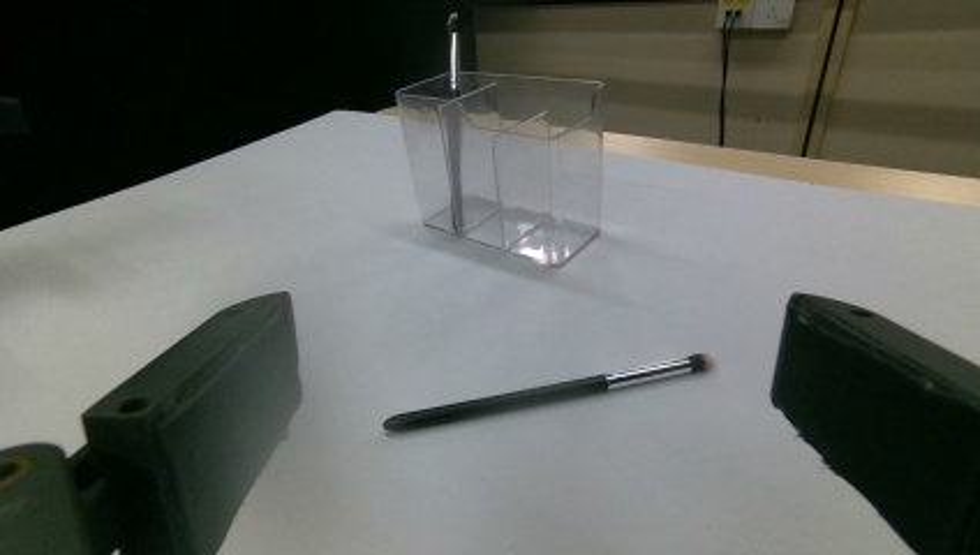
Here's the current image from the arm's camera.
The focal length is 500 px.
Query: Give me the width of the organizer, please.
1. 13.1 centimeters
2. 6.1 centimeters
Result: 1
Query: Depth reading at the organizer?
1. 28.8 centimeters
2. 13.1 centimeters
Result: 1
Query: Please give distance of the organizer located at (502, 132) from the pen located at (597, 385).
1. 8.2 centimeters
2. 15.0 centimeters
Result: 2
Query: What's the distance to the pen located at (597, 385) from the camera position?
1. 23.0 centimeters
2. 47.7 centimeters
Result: 1
